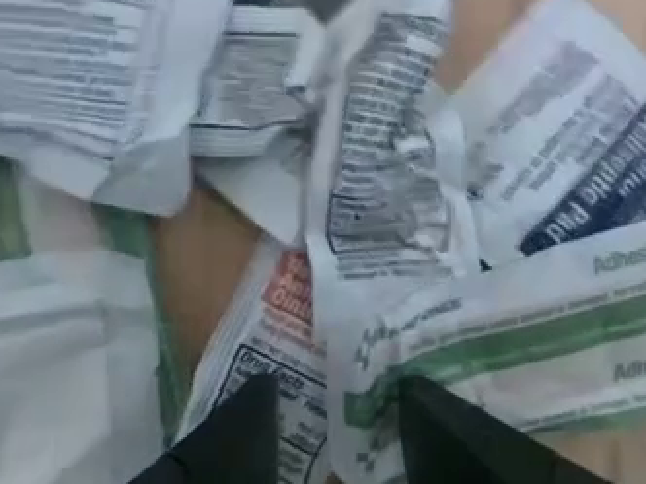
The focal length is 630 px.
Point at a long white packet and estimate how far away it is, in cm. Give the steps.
Position in the image: (645, 321)
Edge pixels: (545, 252), (588, 425)
Size in the image = √((588 − 545)² + (425 − 252)²) = 178 px
True size ≈ 3.0 cm
Distance = focal length × true size / size in the image = 630 × 3.0 / 178 = 10.6 cm
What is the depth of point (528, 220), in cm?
10.9
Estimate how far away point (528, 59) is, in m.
0.11
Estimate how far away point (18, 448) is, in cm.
9.8
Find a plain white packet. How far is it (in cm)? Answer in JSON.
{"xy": [57, 49], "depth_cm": 10.2}
